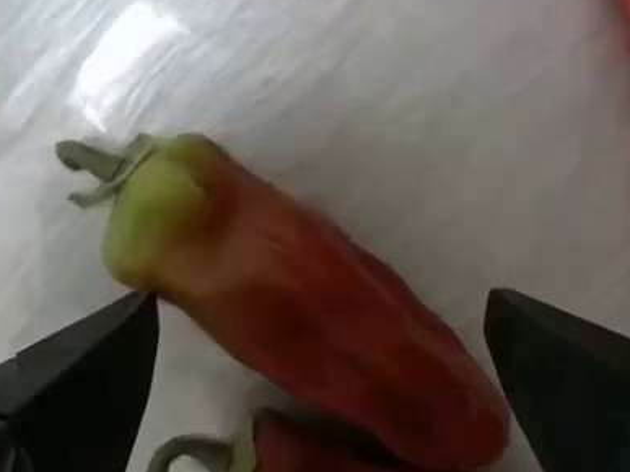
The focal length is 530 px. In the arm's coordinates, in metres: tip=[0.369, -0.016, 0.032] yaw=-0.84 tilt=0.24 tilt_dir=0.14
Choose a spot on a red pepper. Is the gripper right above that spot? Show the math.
Red pepper: pixel (215, 243)
Spot straight below the gripper: (318, 311)
Error right in the picture ≈ -0.021 m
Error up in the picture ≈ 0.015 m
Picture right, in the arm's axes = (cos(yaw), sin(yaw)) = (cos(-0.84), sin(-0.84)) = (0.667, -0.745)
Picture up, in the arm's axes = (-sin(yaw), cos(yaw)) = (0.745, 0.667)
Move = error right × picture right + error up × picture up = -0.021 × (0.667, -0.745) + 0.015 × (0.745, 0.667) = (-0.003, 0.026) m
Goal = tip + move = (0.369, -0.016) + (-0.003, 0.026) = (0.366, 0.010) m
Distance to move = √((-0.003)² + 0.026²) = 0.026 m
Lined up (within 0.02 m)? 0.026 ≥ 0.02, so no
